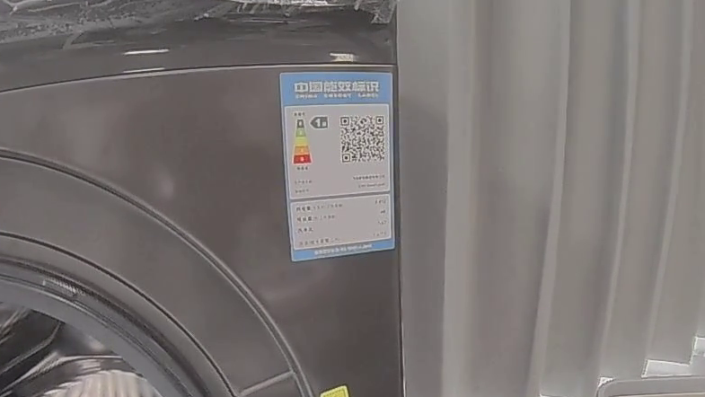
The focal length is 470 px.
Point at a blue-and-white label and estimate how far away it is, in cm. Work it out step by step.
Location: (337, 115)
Opposite edges: (336, 70), (343, 254)
Size in the image = √((343 − 336)² + (254 − 70)²) = 184 px
True size ≈ 10.9 cm
Depth = focal length × true size ÷ size in the image = 470 × 10.9 ÷ 184 = 27.8 cm
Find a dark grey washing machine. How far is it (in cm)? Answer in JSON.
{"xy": [31, 172], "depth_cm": 20.5}
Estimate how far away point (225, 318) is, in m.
0.275
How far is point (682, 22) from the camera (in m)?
0.852
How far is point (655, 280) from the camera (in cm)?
105.5
